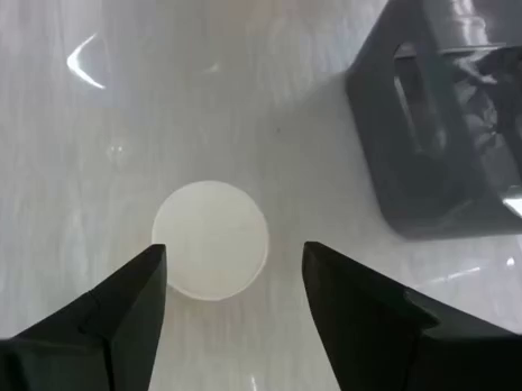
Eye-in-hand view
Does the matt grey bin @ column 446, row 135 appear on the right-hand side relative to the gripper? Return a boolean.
true
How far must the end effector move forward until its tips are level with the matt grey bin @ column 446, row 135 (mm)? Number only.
57
